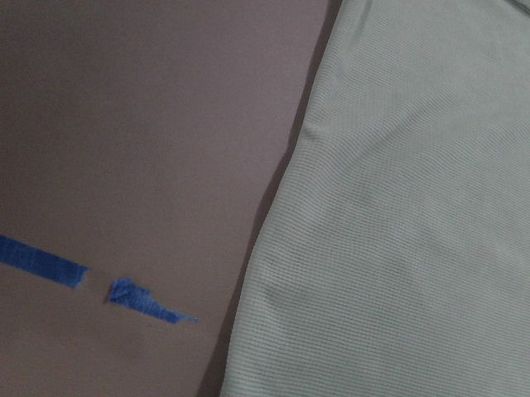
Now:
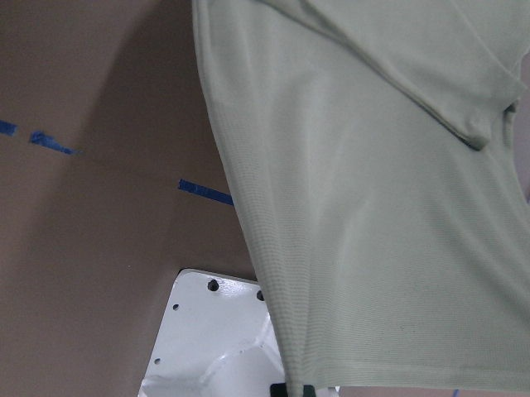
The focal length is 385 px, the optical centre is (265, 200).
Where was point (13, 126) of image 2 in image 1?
[81, 270]
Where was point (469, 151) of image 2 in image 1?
out of view
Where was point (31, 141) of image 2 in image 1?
[109, 299]
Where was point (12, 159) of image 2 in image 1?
[67, 335]
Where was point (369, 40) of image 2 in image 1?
out of view
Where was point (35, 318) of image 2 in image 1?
out of view
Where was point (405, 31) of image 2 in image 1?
out of view
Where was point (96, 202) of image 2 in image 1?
out of view
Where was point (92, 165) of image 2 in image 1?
[211, 344]
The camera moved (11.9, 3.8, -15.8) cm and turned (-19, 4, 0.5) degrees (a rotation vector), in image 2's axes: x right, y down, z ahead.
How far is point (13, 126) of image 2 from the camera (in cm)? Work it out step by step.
Match in image 1: (81, 270)
Lens distortion: small
With the camera's turn undone = (81, 270) rotated by (19, -4, -0.5) degrees = (48, 143)
Disparity in x = 48 - 13 = 35 px
Pixels from centre = 48 - 265 = -217 px
Depth = (focal length * move right - pixels from centre * move ahead) / disparity = (385 * 11.9 - (-217) * (-15.8)) / 35 = (4581.5 - 3428.6) / 35 = 1152.9 / 35 = 32.9 cm
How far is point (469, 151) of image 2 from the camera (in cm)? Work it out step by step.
Match in image 1: out of view, so can't triangulate
Depth by eye ≈ 50.8 cm
